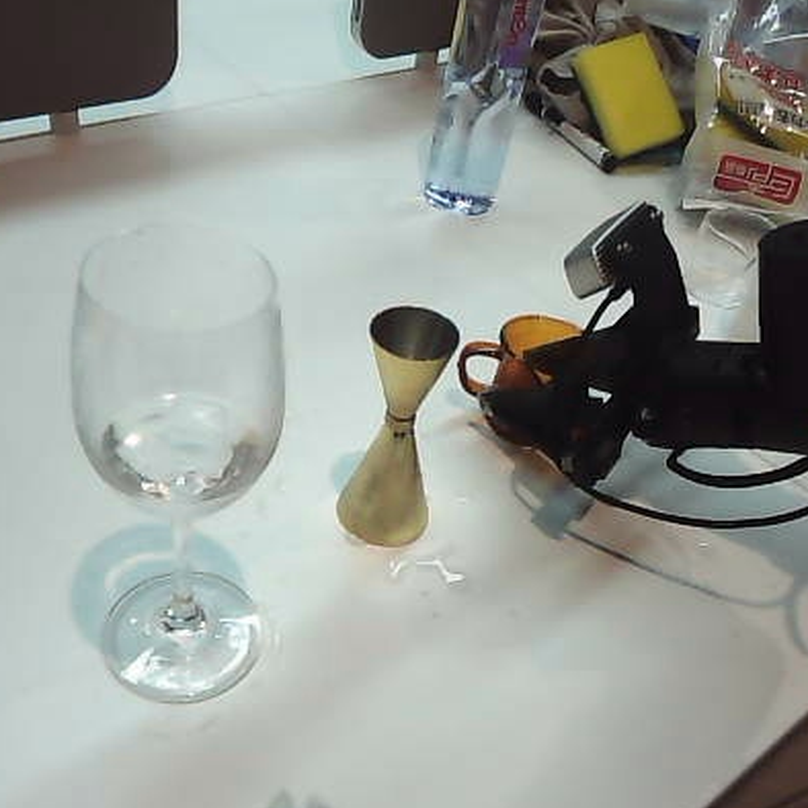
### If a depth map placed the yellow sponge at the distance where the jigger really is, would the mapped distance for the yellow sponge be too low or too high?
too low

### With x increasing rightward in the image, would sorting the list [the yellow sponge, the jigger] by ascending x leave it unchanged?
no

### Suppose the yellow sponge is pushed on its left side, camera view. Does it slide toward the jigger?
no

### After rotating the image 180 degrees, would the jigger be shown lower than the yellow sponge?
no

### If only the right half of the picture were kept, would the snack bag at (757, 150) be cropped out?
no

